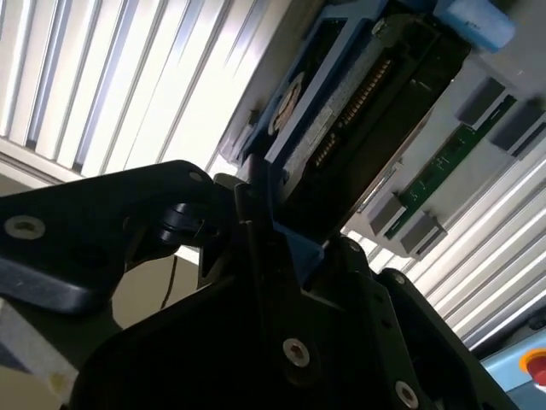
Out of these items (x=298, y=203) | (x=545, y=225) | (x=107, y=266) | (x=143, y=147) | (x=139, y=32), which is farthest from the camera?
(x=545, y=225)

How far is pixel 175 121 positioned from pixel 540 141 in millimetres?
296

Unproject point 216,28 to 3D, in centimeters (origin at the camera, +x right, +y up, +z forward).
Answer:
(-4.0, 12.5, 23.9)

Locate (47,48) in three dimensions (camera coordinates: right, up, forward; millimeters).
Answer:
(-168, 117, 249)

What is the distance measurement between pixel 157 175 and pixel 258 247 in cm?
3.8

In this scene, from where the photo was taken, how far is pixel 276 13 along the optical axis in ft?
0.77

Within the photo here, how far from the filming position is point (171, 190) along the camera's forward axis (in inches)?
3.84

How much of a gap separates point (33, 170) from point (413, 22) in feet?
1.06

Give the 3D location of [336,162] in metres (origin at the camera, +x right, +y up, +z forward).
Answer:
(0.022, 0.015, 0.118)

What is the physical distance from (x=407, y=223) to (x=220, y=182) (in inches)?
8.78

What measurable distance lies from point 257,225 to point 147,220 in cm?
3.1

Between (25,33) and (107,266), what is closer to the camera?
(107,266)

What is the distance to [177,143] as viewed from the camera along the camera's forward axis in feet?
0.92

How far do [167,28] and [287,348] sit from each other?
24.6 cm

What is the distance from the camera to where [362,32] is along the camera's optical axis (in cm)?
12.5

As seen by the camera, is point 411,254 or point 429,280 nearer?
point 411,254

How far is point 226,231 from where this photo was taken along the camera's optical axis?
110 millimetres

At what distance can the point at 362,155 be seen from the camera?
0.382 ft

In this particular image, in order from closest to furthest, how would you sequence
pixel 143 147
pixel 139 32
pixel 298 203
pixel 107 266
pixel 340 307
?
pixel 107 266 → pixel 340 307 → pixel 298 203 → pixel 139 32 → pixel 143 147

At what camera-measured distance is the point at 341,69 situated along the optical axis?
129 mm

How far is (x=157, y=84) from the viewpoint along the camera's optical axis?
25.9 centimetres

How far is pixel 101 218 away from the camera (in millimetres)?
78

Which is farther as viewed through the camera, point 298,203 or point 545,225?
point 545,225
